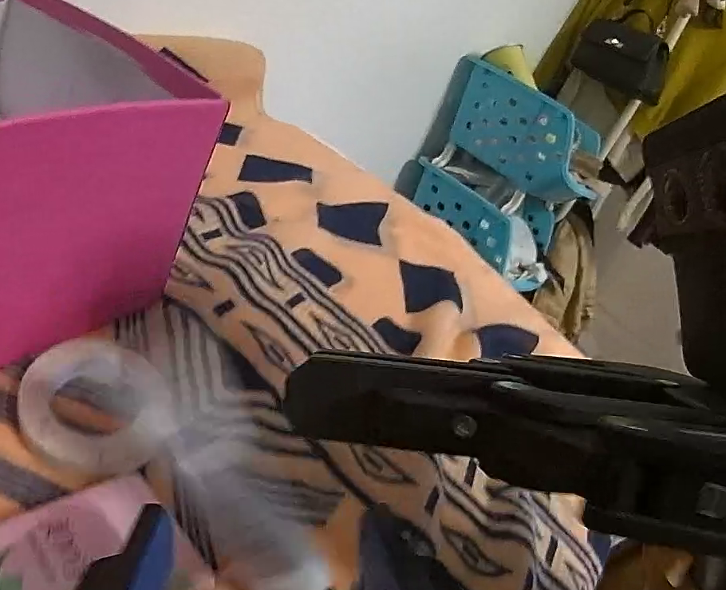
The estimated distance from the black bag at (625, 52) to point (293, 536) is 1098 mm.
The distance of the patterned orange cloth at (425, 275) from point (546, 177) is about 521 mm.
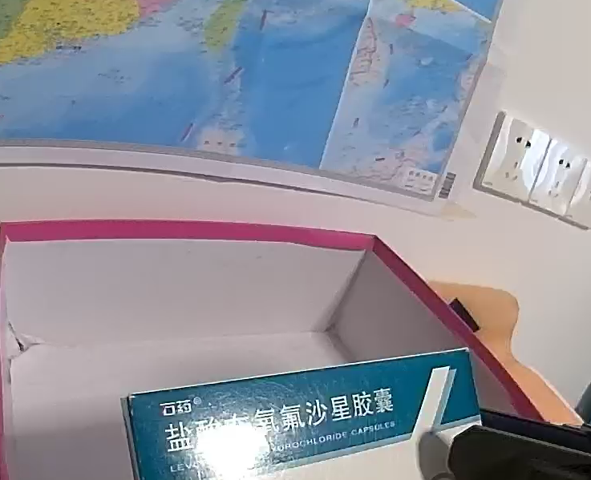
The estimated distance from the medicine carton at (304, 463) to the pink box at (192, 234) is 241 mm.
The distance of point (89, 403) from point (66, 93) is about 217 mm.
